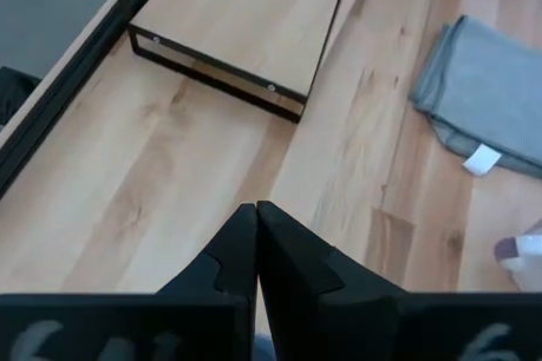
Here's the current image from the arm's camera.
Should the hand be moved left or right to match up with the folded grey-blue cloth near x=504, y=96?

Right

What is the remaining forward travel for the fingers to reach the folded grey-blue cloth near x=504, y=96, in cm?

29cm

